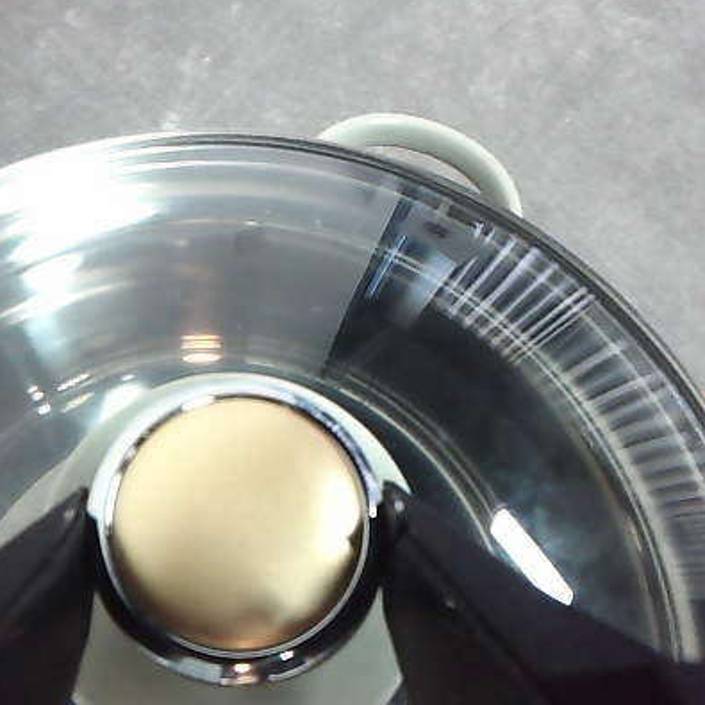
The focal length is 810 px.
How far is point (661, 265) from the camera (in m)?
0.375
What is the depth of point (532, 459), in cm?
22.3
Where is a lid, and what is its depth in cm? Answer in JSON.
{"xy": [284, 295], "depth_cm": 24.3}
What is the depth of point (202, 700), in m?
0.124
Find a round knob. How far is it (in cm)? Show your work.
Position in the image: (241, 498)
Endpoints: (216, 650), (261, 399)
Apparent size = √((261 − 216)² + (650 − 399)²) = 255 px
Actual size ≈ 3.5 cm
Distance = focal length × actual size ÷ apparent size = 810 × 3.5 ÷ 255 = 11.1 cm
